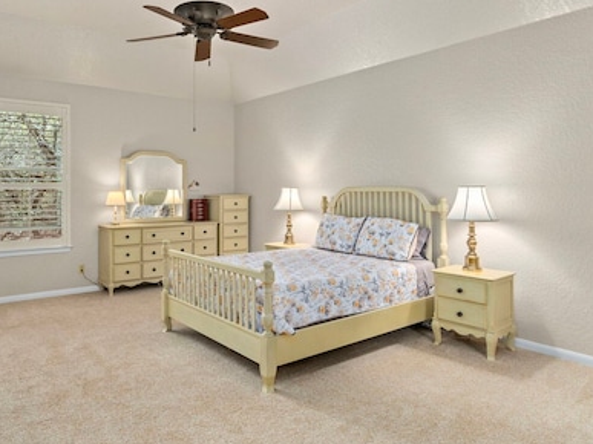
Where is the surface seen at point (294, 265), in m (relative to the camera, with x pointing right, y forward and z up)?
(-0.03, 4.14, -0.37)

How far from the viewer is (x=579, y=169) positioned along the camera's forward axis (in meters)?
3.81

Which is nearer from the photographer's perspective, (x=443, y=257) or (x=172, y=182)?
(x=443, y=257)

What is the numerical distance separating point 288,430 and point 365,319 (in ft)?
4.45

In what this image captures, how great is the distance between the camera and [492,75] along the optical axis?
4228mm

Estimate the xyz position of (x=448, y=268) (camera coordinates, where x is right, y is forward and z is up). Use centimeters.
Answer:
(127, 424, -39)

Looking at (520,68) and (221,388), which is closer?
(221,388)

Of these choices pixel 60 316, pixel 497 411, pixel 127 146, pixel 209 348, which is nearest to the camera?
pixel 497 411

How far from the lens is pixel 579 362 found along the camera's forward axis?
389 centimetres

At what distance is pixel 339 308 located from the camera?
12.1 feet

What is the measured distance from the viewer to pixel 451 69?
451 cm

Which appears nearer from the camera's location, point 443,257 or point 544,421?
point 544,421

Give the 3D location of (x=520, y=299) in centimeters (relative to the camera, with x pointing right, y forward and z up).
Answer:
(182, 420, -63)

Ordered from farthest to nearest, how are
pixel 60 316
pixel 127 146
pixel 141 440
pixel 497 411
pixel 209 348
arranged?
pixel 127 146 → pixel 60 316 → pixel 209 348 → pixel 497 411 → pixel 141 440

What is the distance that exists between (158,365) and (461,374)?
86.4 inches

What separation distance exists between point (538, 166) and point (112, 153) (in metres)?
4.73

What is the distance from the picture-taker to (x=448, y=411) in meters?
3.01

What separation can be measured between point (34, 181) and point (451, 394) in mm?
4829

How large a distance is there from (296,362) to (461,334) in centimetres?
140

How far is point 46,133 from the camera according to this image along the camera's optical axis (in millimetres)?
5335

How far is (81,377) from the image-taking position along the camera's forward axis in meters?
3.25

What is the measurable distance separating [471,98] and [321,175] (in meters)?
2.00

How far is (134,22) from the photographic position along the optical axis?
4.66m
